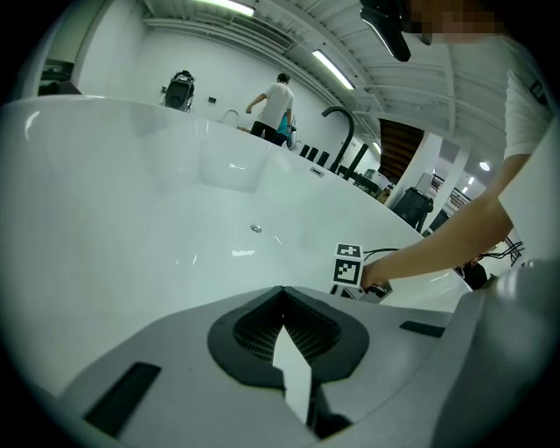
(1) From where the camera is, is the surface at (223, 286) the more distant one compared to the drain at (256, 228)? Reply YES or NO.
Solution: NO.
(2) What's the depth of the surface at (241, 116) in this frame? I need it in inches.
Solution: About 107.4 in.
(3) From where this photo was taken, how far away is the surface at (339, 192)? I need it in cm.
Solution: 49.9 cm from the camera.
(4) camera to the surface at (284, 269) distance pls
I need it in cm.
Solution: 59.5 cm.
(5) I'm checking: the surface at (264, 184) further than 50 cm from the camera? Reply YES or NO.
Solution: YES.
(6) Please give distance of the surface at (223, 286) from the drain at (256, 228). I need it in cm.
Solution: Approximately 39.6 cm.
